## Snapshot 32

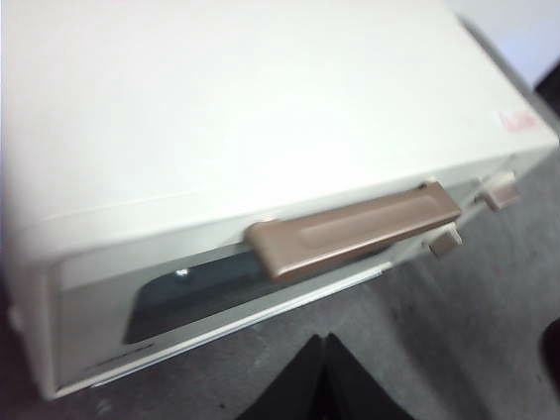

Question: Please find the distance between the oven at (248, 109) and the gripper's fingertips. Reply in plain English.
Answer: The distance separating the oven at (248, 109) from the fingertips is 14.0 cm.

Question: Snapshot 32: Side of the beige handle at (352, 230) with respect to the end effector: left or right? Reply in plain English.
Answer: To grasp the beige handle at (352, 230), the jaws have to slide right.

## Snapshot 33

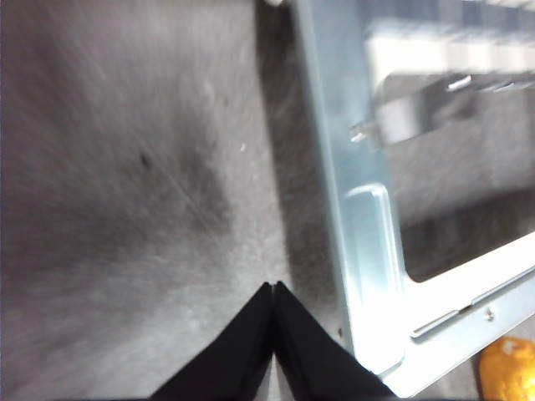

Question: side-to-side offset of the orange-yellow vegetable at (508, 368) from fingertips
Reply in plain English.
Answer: The TCP must translate sideways to align with the orange-yellow vegetable at (508, 368), by 14.1 cm right.

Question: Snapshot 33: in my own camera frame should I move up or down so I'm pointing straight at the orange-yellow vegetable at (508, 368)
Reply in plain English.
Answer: Aiming the end effector at the orange-yellow vegetable at (508, 368) requires, in the camera image, a move down.

